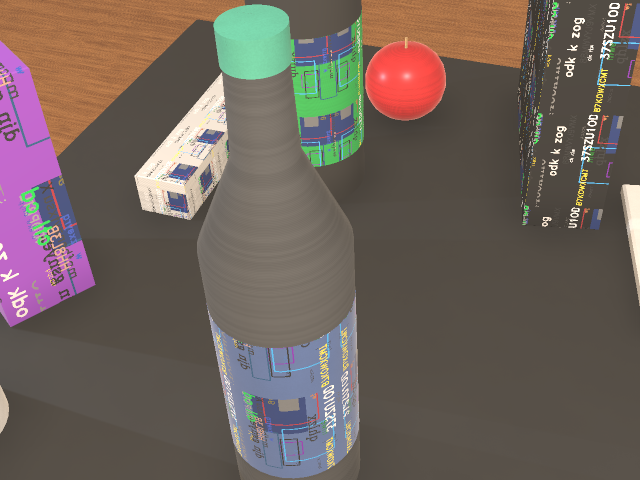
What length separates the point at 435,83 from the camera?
781mm

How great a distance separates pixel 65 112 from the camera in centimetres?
244.5

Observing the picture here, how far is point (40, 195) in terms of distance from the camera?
1.965 ft

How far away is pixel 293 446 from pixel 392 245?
0.256m

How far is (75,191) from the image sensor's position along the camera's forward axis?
76.2cm

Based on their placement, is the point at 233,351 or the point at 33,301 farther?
the point at 33,301

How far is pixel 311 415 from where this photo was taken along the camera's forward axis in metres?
0.455

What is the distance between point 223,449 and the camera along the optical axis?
554 mm

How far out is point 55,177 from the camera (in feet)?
1.965

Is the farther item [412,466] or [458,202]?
[458,202]

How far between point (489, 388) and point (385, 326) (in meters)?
0.088

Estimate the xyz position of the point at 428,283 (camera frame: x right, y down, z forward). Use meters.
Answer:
(0.082, 0.033, 0.656)

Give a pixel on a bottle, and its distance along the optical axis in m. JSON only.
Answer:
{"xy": [278, 272], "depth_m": 0.389}

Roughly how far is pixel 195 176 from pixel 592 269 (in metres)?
0.323

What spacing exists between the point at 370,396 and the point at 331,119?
8.81 inches

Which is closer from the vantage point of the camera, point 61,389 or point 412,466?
point 412,466

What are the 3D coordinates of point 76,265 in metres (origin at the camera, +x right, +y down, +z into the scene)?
(-0.182, 0.019, 0.650)

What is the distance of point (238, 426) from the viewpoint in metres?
0.479
